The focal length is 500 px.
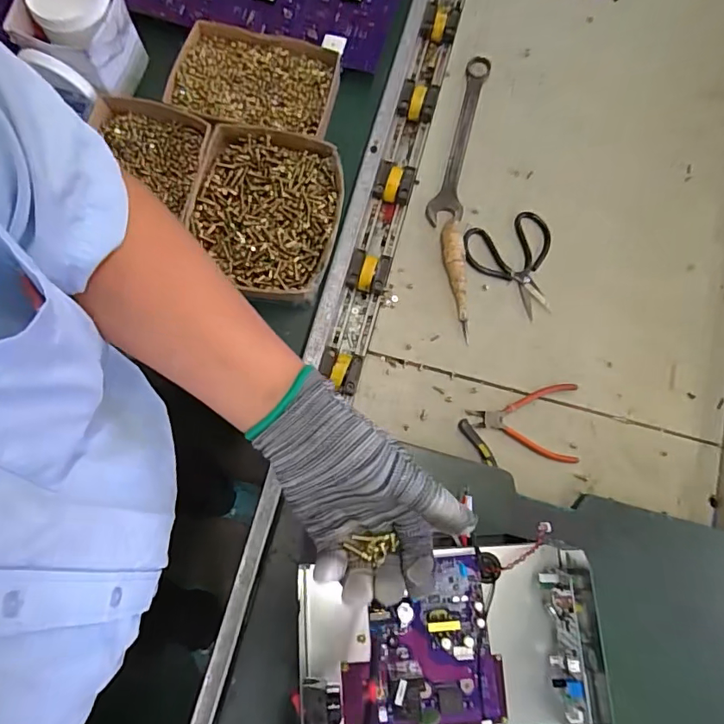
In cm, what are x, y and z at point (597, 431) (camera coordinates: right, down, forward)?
(32.2, 9.9, 69.9)

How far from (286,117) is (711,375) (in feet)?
2.26

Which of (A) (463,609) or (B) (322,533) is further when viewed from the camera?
(A) (463,609)

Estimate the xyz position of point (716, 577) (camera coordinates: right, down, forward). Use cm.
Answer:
(40.1, 24.8, 57.7)

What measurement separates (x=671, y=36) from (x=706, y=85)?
0.11 meters

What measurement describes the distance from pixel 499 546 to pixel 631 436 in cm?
35.8

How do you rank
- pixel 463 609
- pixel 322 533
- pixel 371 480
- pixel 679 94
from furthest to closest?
pixel 679 94
pixel 463 609
pixel 322 533
pixel 371 480

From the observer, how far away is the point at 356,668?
41.0 centimetres

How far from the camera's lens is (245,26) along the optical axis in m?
0.72

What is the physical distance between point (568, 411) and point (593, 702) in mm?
393

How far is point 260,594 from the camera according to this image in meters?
0.54

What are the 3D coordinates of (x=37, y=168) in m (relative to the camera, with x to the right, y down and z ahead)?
(-0.172, -0.101, 0.258)

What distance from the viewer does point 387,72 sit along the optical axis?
0.71 metres

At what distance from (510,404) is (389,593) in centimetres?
41.7

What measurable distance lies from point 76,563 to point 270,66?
66.9 cm

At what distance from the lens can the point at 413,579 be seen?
0.34 m

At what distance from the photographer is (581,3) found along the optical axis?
91.8cm

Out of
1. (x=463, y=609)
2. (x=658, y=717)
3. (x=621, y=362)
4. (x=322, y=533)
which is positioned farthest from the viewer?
(x=621, y=362)

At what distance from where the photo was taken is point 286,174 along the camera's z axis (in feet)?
2.10

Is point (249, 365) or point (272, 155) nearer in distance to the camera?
point (249, 365)

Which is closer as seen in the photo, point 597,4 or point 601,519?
point 601,519

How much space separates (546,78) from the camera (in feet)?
2.86

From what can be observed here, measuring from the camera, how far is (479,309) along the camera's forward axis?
73.0 centimetres
